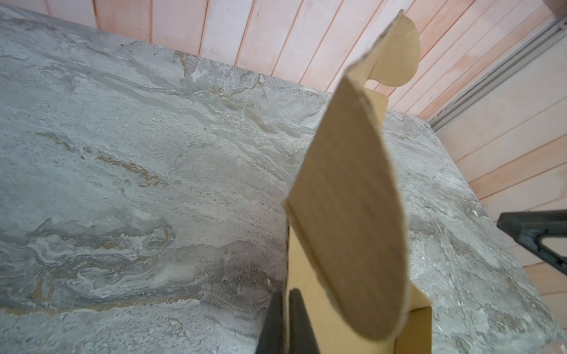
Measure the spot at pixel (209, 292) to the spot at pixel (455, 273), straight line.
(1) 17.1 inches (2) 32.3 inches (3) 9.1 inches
1
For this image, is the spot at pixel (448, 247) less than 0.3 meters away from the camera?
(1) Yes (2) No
2
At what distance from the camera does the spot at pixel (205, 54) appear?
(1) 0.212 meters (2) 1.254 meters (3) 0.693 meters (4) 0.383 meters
4
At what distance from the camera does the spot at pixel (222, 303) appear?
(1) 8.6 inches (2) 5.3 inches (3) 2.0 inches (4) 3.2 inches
1
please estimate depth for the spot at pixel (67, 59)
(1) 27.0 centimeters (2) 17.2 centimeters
1
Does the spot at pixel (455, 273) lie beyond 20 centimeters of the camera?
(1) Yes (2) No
1
